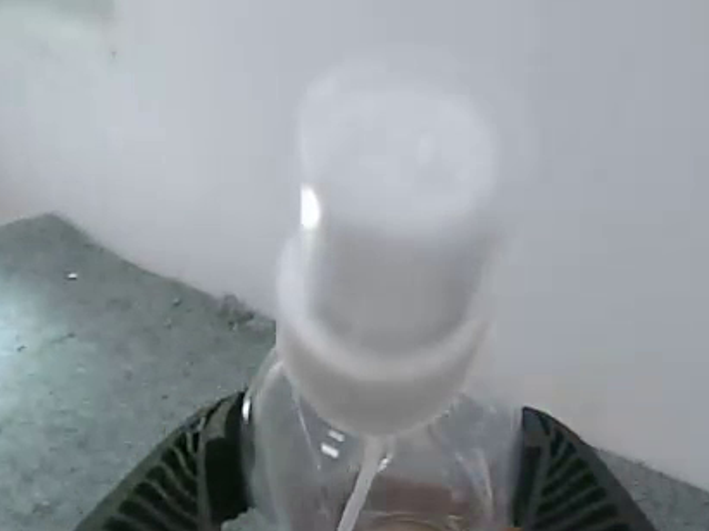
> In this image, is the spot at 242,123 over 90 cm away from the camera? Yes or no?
No
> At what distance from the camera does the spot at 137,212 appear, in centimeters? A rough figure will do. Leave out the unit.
78
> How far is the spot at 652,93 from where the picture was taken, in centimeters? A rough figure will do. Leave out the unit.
47
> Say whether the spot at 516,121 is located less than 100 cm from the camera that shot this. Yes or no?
Yes
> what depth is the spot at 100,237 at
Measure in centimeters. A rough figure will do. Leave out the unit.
82
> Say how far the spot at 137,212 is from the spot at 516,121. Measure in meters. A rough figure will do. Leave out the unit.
0.41
